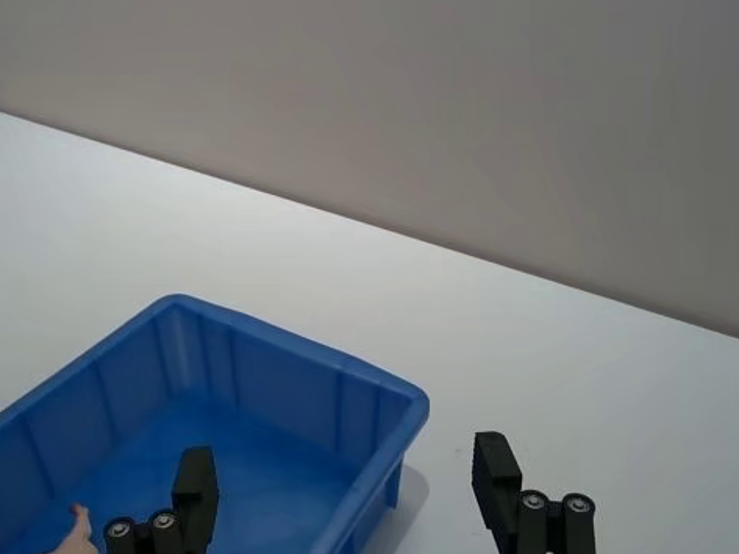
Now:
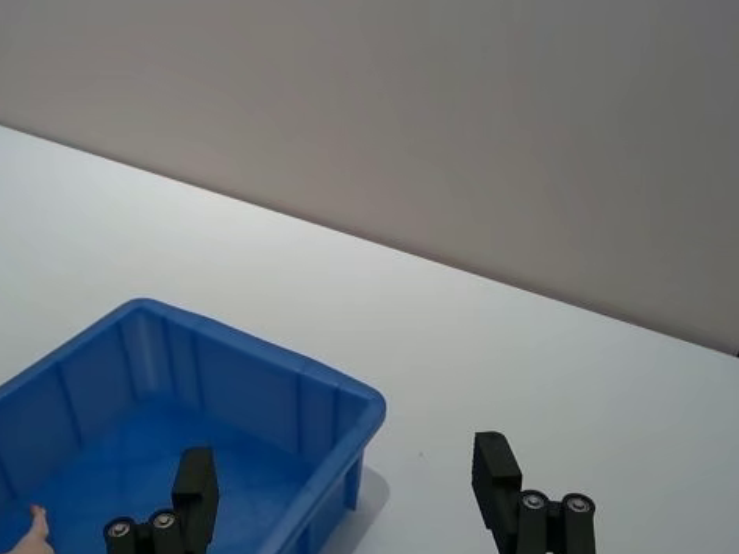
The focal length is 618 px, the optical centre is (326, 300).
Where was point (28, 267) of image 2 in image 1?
[55, 262]
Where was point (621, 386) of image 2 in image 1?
[658, 381]
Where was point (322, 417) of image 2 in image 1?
[362, 415]
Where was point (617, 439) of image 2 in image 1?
[658, 435]
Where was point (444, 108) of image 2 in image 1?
[475, 98]
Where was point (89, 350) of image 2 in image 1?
[126, 347]
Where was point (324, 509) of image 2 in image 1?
[368, 509]
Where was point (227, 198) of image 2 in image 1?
[251, 191]
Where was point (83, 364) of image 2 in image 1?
[120, 362]
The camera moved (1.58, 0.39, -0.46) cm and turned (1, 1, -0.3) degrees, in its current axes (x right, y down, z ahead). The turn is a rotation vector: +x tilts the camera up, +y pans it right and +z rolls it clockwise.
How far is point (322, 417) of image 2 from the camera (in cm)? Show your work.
Match in image 1: (362, 415)
Lens distortion: small
Without the rotation = (362, 415) rotated by (-1, -1, 0.3) degrees = (351, 426)
Disparity in x = 351 - 322 = 29 px
Pixels from centre = 351 - 326 = 25 px
Depth = (focal length * move right - pixels from centre * move ahead) / disparity = (618 * 1.58 - 25 * (-0.46)) / 29 = (976.44 - (-11.5)) / 29 = 987.94 / 29 = 34.1 cm
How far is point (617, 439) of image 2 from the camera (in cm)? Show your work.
Match in image 1: (658, 435)
Lens distortion: small
Without the rotation = (658, 435) rotated by (-1, -1, 0.3) degrees = (645, 447)
Disparity in x = 645 - 617 = 28 px
Pixels from centre = 645 - 326 = 319 px
Depth = (focal length * move right - pixels from centre * move ahead) / disparity = (618 * 1.58 - 319 * (-0.46)) / 28 = (976.44 - (-146.74)) / 28 = 1123.18 / 28 = 40.1 cm
